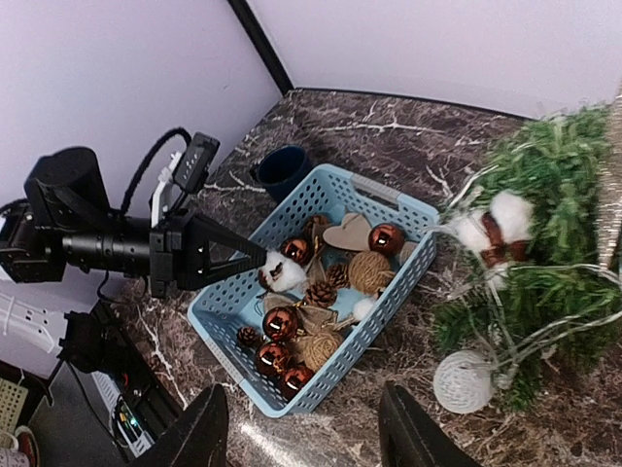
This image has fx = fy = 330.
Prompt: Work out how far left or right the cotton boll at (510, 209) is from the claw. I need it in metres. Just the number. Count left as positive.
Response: -0.121

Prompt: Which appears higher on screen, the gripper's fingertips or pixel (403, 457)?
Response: the gripper's fingertips

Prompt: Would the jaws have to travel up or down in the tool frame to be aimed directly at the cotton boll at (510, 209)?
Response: up

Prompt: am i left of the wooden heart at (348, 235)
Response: yes

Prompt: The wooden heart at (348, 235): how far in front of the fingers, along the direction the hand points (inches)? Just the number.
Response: 14.3

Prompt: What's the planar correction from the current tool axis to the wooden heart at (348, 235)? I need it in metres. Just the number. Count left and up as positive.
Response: -0.064, -0.119

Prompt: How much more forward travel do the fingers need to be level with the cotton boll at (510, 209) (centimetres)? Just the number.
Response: 9.6

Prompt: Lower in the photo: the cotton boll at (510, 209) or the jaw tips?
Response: the jaw tips

